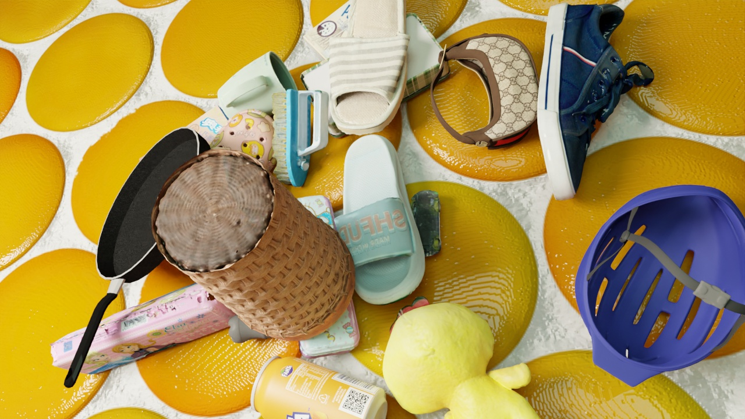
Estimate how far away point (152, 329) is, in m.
0.666
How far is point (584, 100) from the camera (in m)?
0.610
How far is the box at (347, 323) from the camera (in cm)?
68.2
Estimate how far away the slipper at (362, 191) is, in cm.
68.1
